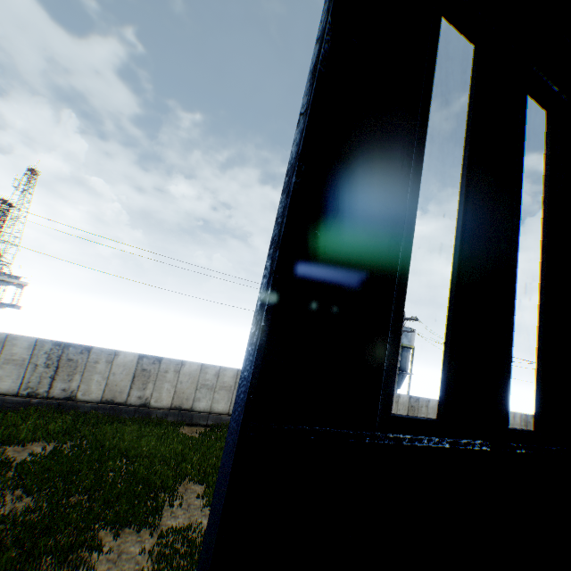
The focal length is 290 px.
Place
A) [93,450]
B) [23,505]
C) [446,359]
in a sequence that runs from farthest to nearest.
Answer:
1. [93,450]
2. [23,505]
3. [446,359]

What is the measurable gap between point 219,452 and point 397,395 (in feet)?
54.6

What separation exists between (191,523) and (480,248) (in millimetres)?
11132

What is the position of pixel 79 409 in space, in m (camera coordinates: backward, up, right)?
(-15.38, -6.65, -11.07)

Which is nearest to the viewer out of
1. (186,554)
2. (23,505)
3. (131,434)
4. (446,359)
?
(446,359)

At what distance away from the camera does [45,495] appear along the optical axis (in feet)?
28.7

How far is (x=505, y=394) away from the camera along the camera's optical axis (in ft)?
9.31

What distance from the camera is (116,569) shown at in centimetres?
707

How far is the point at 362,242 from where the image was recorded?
226 centimetres

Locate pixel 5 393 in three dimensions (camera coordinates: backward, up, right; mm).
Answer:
(-14227, -5402, -13938)

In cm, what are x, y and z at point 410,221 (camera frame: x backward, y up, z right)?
(-249, 56, 109)

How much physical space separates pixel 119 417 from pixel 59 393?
3.30 m

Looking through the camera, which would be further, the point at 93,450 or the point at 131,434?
the point at 131,434

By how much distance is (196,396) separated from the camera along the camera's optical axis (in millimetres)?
17906

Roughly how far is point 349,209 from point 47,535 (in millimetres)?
10350

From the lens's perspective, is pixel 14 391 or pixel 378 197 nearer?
pixel 378 197

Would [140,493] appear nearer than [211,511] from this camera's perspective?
No

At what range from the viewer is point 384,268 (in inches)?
91.7

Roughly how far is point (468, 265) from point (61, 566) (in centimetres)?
1050

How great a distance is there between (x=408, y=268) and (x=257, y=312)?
4.49ft

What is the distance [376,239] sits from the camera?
2.32 metres

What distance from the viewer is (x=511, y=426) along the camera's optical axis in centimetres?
3095

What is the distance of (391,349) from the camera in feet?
7.47
